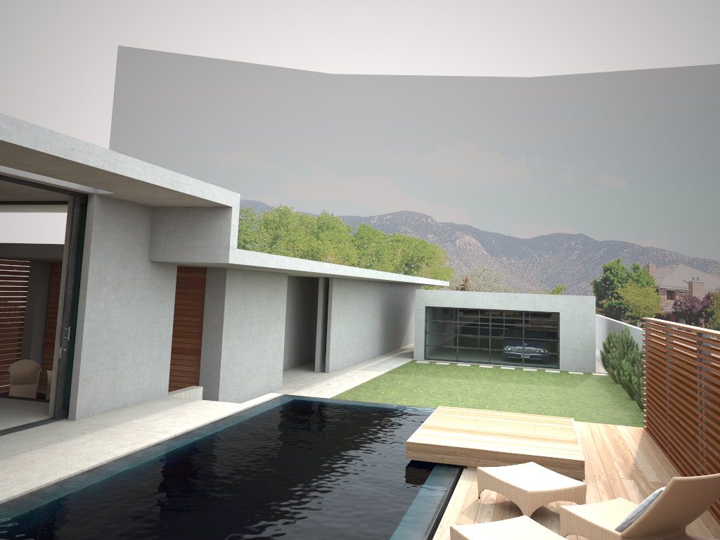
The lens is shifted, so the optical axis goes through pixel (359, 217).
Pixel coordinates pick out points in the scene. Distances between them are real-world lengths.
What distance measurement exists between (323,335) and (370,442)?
11.8 m

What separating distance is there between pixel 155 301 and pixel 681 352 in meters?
8.05

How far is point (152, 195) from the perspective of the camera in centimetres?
920

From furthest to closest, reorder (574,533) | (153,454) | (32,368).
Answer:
1. (32,368)
2. (153,454)
3. (574,533)

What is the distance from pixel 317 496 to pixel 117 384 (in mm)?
4972

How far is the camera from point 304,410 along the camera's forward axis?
403 inches

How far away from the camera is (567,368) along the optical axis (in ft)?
75.8

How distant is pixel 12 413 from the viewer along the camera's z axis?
8999mm

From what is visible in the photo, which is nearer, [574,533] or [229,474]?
[574,533]

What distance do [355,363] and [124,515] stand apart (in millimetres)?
17134

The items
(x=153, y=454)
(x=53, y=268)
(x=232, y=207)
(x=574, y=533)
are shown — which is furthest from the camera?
(x=53, y=268)

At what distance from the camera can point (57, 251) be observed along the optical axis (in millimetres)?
11007

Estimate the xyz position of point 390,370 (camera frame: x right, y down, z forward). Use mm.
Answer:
(1031, 5136, 20949)

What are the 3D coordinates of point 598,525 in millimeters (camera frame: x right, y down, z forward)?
(1836, 2374, 4794)

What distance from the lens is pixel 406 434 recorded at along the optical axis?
881 centimetres

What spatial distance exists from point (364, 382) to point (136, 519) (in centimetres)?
1288

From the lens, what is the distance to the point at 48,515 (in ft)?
17.4

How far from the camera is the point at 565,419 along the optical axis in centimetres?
910

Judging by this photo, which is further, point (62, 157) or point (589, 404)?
point (589, 404)

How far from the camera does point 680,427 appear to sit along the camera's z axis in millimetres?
7349

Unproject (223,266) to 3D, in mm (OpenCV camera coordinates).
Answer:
(-2729, 978, 12400)

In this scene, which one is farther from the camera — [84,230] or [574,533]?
[84,230]

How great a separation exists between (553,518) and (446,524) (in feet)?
3.45
